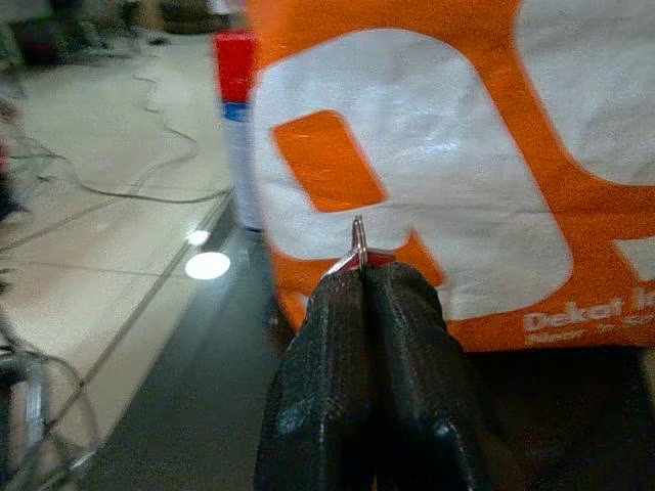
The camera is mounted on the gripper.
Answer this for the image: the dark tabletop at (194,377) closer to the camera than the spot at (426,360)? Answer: No
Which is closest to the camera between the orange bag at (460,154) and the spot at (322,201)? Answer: The orange bag at (460,154)
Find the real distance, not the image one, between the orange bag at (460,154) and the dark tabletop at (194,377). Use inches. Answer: 9.5 inches
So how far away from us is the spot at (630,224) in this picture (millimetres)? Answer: 200 millimetres
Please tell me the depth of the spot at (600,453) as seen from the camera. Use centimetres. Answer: 24.3 centimetres
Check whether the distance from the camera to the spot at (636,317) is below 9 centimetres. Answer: No
